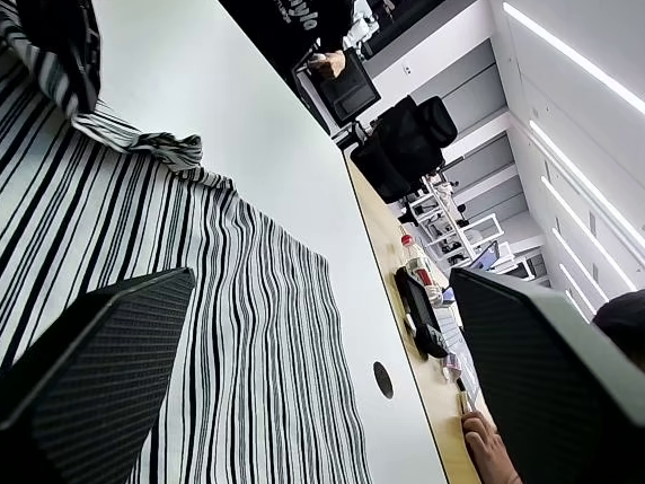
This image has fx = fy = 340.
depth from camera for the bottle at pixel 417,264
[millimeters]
Its depth is about 855 mm.
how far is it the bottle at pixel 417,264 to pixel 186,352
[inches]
Around 28.3 in.
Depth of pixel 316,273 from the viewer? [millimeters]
Roughly 426 mm from the viewpoint.
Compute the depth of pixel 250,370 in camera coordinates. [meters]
About 0.250 m.
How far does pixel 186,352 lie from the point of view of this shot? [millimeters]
About 214 mm from the camera.
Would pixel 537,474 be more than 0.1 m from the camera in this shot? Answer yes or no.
No.
